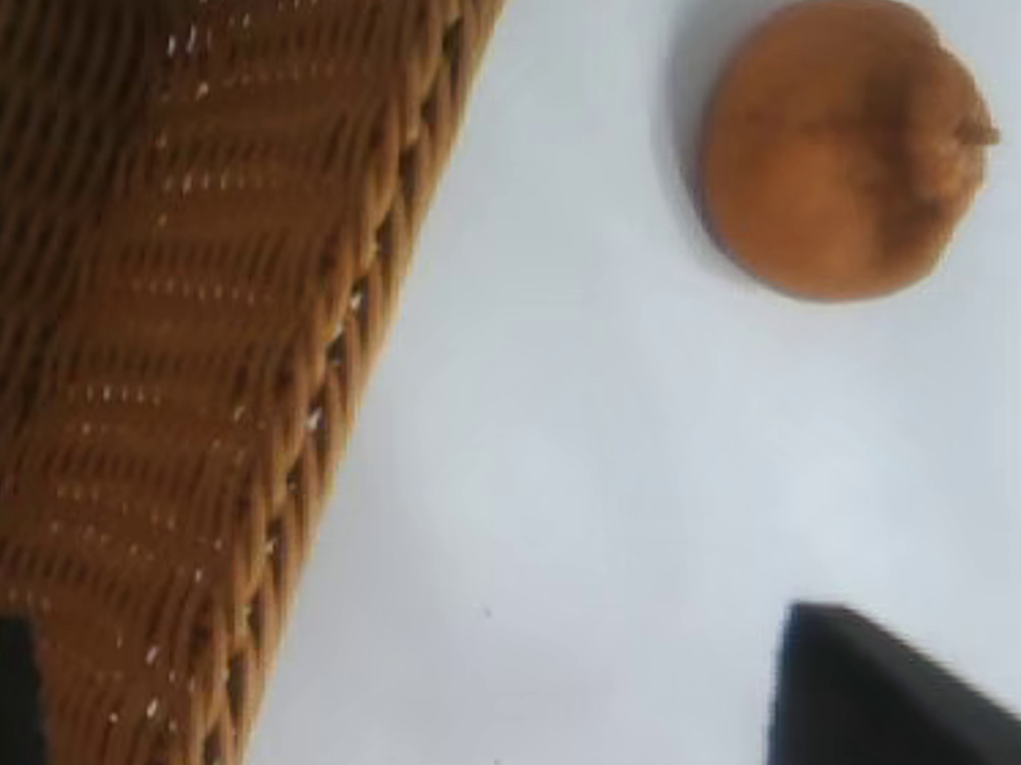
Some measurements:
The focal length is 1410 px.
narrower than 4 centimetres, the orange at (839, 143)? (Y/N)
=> N
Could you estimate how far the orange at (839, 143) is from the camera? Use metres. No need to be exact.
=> About 0.38 metres
